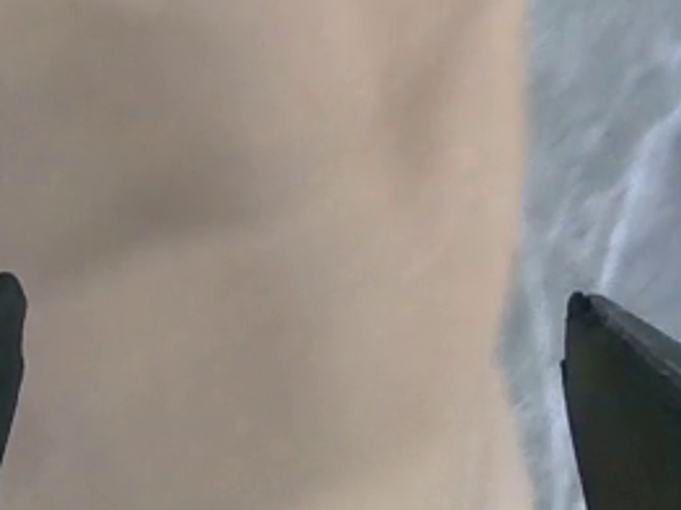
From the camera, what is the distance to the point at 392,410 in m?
0.253

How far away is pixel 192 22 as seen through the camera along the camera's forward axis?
0.774 feet

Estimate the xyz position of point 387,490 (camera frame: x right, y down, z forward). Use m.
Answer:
(0.011, 0.057, 0.253)

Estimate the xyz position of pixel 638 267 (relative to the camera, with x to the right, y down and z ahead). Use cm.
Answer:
(10.4, 0.4, 35.8)

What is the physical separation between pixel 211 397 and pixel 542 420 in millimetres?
131

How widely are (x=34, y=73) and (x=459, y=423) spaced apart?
13.7 cm

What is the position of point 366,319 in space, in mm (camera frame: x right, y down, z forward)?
(6, 16, 250)

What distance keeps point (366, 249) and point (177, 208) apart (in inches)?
1.83

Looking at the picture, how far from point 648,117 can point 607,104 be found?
24 millimetres

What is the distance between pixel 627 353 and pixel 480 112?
0.138 meters

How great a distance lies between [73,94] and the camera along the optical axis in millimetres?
228

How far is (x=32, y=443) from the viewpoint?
0.719 ft

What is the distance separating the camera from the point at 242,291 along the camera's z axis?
23.9 cm

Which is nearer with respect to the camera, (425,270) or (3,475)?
(3,475)

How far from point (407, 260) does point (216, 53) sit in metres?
0.068

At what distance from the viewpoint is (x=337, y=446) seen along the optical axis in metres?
0.249

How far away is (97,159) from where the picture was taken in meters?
0.231

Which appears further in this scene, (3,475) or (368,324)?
(368,324)

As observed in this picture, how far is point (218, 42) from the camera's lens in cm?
23.6

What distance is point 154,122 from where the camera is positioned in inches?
9.23
